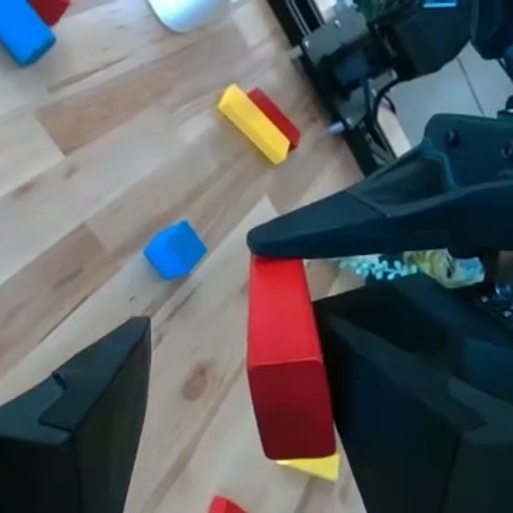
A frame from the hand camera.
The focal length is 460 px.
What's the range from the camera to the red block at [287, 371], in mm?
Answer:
The camera is 88 mm from the red block at [287, 371].
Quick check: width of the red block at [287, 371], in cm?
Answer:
About 1.4 cm.
